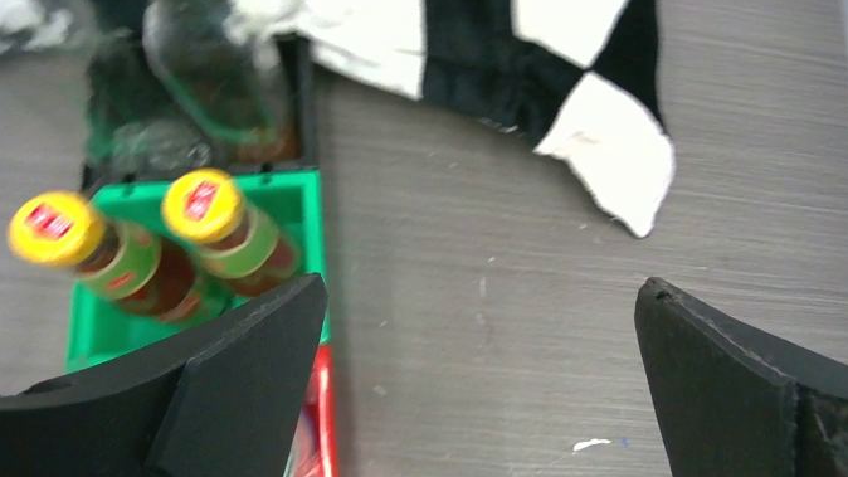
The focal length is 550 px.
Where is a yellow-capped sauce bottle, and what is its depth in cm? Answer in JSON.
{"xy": [130, 266], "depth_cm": 27.8}
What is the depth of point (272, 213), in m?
0.41
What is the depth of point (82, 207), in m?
0.24
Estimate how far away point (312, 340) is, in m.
0.14
